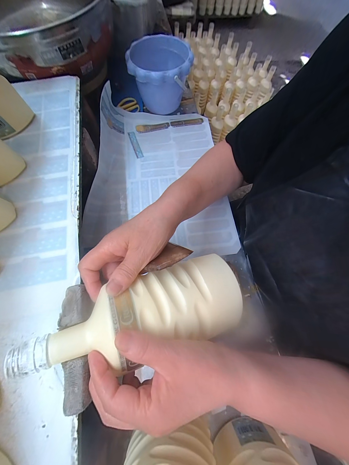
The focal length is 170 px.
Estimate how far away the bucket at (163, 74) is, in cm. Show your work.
Edge pixels: (160, 34), (160, 115)
Actual span ≈ 20.8 cm
Span in the image = 115 - 34 = 81 px
Distance = focal length · actual span / span in the image = 170 · 20.8 / 81 = 43.7 cm
